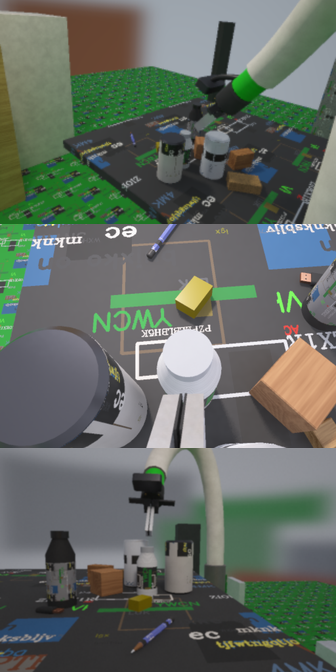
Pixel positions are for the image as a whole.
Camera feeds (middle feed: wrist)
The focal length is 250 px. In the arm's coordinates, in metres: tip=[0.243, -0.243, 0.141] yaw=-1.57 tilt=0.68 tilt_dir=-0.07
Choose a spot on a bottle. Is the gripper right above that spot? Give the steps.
Bottle: pixel (189, 365)
Spot straight below the gripper: (190, 432)
Offset right in the picture ≈ 0.002 m
Offset up in the picture ≈ 0.031 m
Picture right, in the arm's axes = (cos(yaw), sin(yaw)) = (cos(-1.57), sin(-1.57)) = (0.001, -1.000)
Picture up, in the arm's axes = (-sin(yaw), cos(yaw)) = (1.000, 0.001)
Move = offset right * picture right + offset up * picture up = 0.002 * (0.001, -1.000) + 0.031 * (1.000, 0.001) = (0.031, -0.002) m
Target = tip + move = (0.243, -0.243) + (0.031, -0.002) = (0.274, -0.245) m
Length of the move = sqrt(0.031^2 + (-0.002)^2) = 0.031 m
Lined up (within 0.02 m)? 0.031 >= 0.02, so no
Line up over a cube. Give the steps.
Cube: pixel (301, 388)
Spot straight below the gripper: (190, 432)
Offset right in the picture ≈ 0.088 m
Offset up in the picture ≈ 0.027 m
Picture right, in the arm's axes = (cos(yaw), sin(yaw)) = (cos(-1.57), sin(-1.57)) = (0.001, -1.000)
Picture up, in the arm's axes = (-sin(yaw), cos(yaw)) = (1.000, 0.001)
Move = offset right * picture right + offset up * picture up = 0.088 * (0.001, -1.000) + 0.027 * (1.000, 0.001) = (0.027, -0.088) m
Target = tip + move = (0.243, -0.243) + (0.027, -0.088) = (0.270, -0.331) m
Length of the move = sqrt(0.027^2 + (-0.088)^2) = 0.092 m
Lined up already (within 0.02 m)? 0.092 >= 0.02, so no
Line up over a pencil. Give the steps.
Pencil: pixel (166, 233)
Spot straight below the gripper: (190, 432)
Offset right in the picture ≈ -0.028 m
Offset up in the picture ≈ 0.236 m
Picture right, in the arm's axes = (cos(yaw), sin(yaw)) = (cos(-1.57), sin(-1.57)) = (0.001, -1.000)
Picture up, in the arm's axes = (-sin(yaw), cos(yaw)) = (1.000, 0.001)
Move = offset right * picture right + offset up * picture up = -0.028 * (0.001, -1.000) + 0.236 * (1.000, 0.001) = (0.236, 0.028) m
Target = tip + move = (0.243, -0.243) + (0.236, 0.028) = (0.479, -0.215) m
Length of the move = sqrt(0.236^2 + 0.028^2) = 0.238 m
Lined up already (within 0.02 m)? 0.238 >= 0.02, so no
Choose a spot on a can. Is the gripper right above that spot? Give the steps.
Can: pixel (57, 396)
Spot straight below the gripper: (190, 432)
Offset right in the picture ≈ -0.062 m
Offset up in the picture ≈ 0.012 m
Picture right, in the arm's axes = (cos(yaw), sin(yaw)) = (cos(-1.57), sin(-1.57)) = (0.001, -1.000)
Picture up, in the arm's axes = (-sin(yaw), cos(yaw)) = (1.000, 0.001)
Move = offset right * picture right + offset up * picture up = -0.062 * (0.001, -1.000) + 0.012 * (1.000, 0.001) = (0.012, 0.062) m
Target = tip + move = (0.243, -0.243) + (0.012, 0.062) = (0.255, -0.181) m
Length of the move = sqrt(0.012^2 + 0.062^2) = 0.063 m
Lined up (within 0.02 m)? 0.063 >= 0.02, so no
